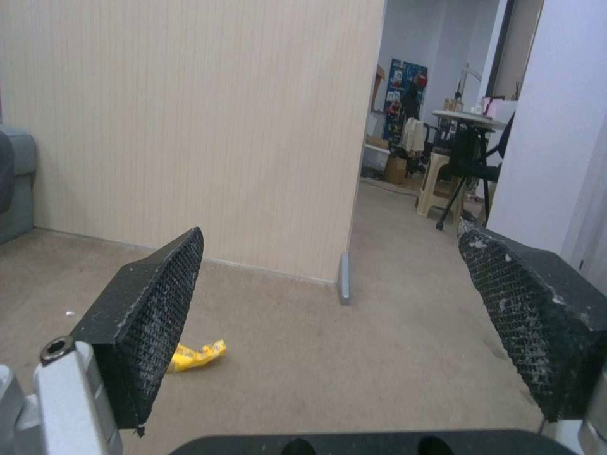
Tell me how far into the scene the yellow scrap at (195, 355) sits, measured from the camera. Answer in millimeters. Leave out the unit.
765
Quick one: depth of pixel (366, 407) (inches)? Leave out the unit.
31.2
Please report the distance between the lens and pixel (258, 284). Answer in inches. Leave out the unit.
47.7
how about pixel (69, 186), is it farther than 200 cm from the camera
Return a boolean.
False
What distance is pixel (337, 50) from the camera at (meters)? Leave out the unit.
1.003
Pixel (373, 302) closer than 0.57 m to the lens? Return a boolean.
False
